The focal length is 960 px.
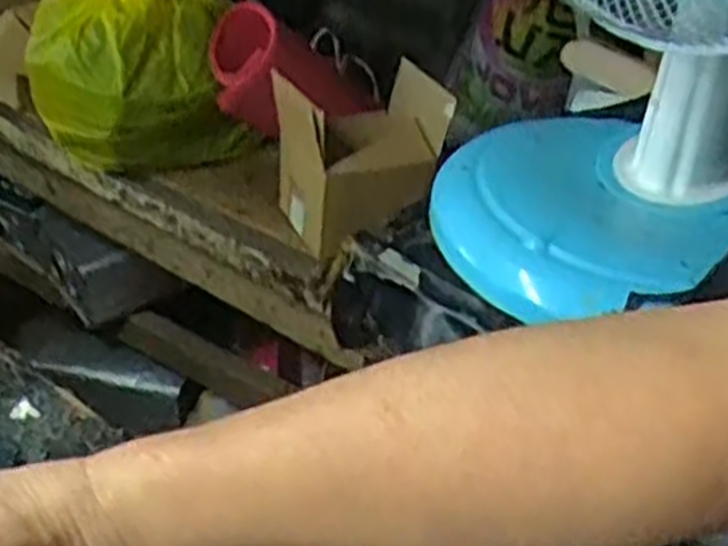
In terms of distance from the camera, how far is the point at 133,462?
0.313 meters

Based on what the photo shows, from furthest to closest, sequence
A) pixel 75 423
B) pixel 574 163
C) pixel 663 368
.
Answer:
pixel 574 163, pixel 75 423, pixel 663 368

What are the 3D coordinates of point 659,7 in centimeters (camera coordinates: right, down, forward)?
(16.2, -14.6, 53.5)

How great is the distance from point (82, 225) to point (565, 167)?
0.757 metres

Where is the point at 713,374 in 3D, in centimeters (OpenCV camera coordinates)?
(10.4, 3.0, 28.9)

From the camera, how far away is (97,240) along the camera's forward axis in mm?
1285

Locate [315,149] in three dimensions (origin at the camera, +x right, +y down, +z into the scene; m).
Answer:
(-0.050, -0.127, 0.988)

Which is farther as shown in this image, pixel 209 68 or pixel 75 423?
pixel 209 68

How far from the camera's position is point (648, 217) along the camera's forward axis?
2.311 ft

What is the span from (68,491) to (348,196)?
705 mm

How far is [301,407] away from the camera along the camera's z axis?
32.0 centimetres

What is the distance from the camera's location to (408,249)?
0.744 meters

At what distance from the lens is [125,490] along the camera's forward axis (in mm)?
306

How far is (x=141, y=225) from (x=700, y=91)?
72.0 centimetres

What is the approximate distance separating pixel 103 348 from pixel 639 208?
3.029 feet

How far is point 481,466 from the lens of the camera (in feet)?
0.973

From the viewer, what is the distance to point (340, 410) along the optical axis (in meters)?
0.311

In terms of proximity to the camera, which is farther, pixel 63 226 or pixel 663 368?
pixel 63 226

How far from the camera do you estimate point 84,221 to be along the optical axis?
1.261 metres

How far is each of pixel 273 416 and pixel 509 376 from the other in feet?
0.261

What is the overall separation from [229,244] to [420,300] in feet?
1.493

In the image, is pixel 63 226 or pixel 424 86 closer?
pixel 424 86

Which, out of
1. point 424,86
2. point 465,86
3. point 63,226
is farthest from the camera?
point 465,86
